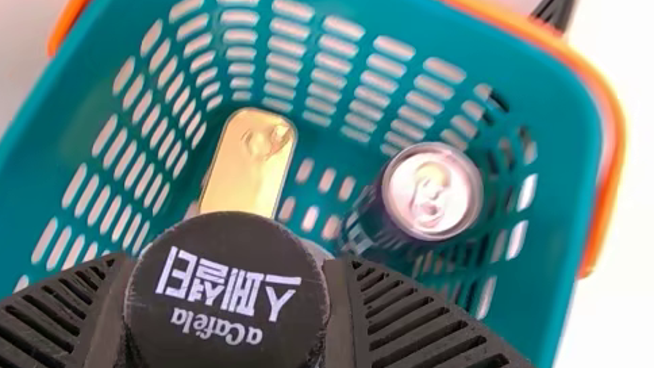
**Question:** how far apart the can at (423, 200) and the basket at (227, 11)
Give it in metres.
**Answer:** Looks like 0.173 m.

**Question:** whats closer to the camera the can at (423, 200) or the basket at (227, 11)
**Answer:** Going with the can.

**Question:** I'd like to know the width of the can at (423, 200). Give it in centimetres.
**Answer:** I'd estimate 5.1 cm.

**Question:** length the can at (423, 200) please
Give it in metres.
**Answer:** It's about 0.081 m long.

